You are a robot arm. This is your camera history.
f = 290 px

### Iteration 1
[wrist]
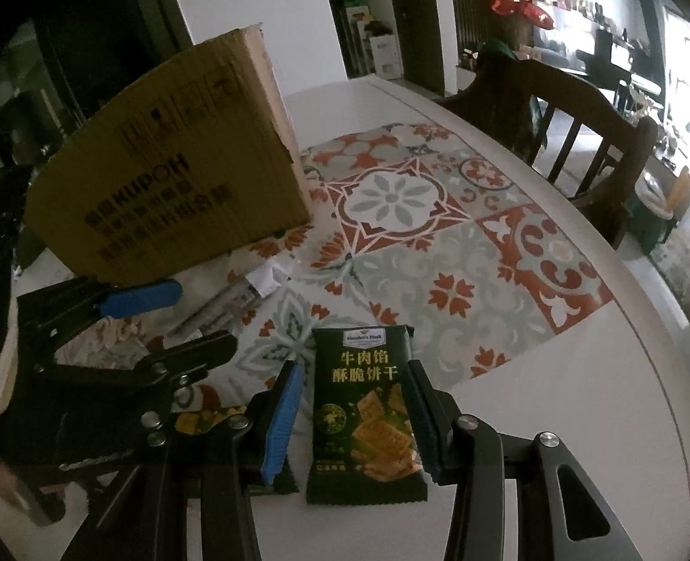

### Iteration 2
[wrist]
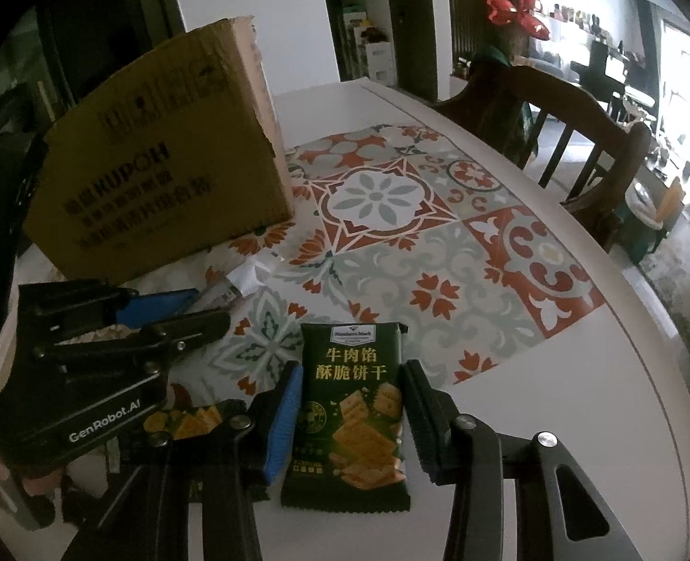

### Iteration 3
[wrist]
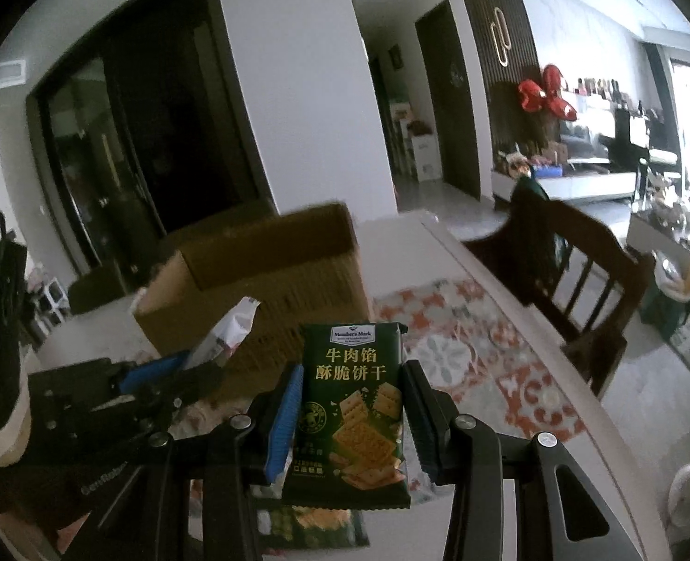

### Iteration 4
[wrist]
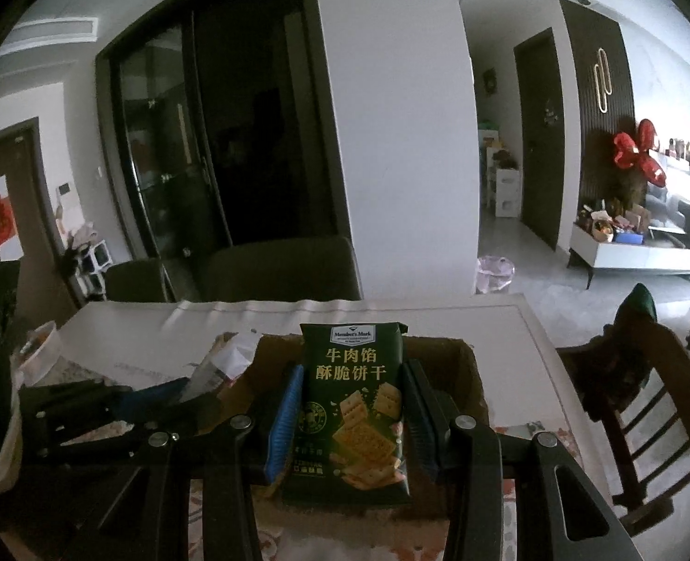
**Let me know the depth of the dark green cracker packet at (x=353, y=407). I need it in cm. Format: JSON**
{"result_cm": 10.5}

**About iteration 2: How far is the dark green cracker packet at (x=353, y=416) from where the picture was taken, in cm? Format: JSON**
{"result_cm": 10.3}

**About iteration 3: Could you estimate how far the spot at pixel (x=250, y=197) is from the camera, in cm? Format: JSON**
{"result_cm": 144.5}

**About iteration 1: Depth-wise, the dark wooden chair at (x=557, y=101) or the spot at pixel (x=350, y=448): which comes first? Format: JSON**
{"result": "spot at pixel (x=350, y=448)"}

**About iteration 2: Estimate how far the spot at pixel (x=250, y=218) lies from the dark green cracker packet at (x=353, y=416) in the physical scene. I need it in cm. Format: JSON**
{"result_cm": 15.0}

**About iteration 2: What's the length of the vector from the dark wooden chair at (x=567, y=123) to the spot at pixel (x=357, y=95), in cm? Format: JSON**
{"result_cm": 32.9}

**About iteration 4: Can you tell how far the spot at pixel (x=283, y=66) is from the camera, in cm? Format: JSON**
{"result_cm": 111.7}

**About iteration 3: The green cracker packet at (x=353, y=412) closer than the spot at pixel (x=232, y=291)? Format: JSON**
{"result": true}

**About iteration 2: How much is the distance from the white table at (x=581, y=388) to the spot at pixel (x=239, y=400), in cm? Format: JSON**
{"result_cm": 16.9}

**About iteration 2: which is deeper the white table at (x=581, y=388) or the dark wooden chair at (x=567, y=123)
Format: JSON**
{"result": "dark wooden chair"}

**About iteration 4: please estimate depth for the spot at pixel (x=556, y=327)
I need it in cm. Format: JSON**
{"result_cm": 132.2}

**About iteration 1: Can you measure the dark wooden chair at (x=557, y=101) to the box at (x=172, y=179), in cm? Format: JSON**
{"result_cm": 47.9}

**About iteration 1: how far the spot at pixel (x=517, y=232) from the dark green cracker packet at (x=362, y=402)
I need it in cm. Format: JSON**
{"result_cm": 15.1}

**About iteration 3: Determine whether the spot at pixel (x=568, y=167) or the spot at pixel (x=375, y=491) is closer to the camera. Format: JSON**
{"result": "spot at pixel (x=375, y=491)"}

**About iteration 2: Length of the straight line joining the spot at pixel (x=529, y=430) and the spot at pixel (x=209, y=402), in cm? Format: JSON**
{"result_cm": 15.8}

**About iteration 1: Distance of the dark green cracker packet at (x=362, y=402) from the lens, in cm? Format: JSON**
{"result_cm": 11.7}

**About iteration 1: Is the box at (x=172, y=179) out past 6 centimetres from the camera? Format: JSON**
{"result": true}

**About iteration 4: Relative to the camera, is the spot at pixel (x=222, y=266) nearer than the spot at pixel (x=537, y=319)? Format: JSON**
{"result": false}

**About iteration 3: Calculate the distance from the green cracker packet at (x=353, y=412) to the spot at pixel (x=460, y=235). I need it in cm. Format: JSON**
{"result_cm": 215.1}

